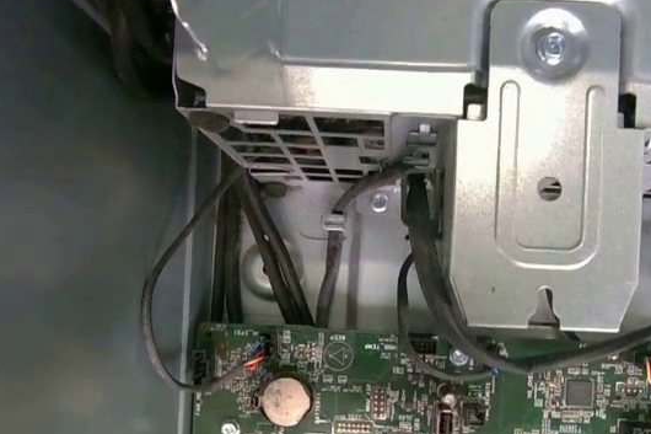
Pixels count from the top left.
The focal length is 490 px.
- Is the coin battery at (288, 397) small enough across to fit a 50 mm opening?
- Yes.
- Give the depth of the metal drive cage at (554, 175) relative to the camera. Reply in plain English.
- The estimated depth of the metal drive cage at (554, 175) from the camera is 12.3 cm.
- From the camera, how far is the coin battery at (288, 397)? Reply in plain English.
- The z-distance from the camera to the coin battery at (288, 397) is 19.8 cm.
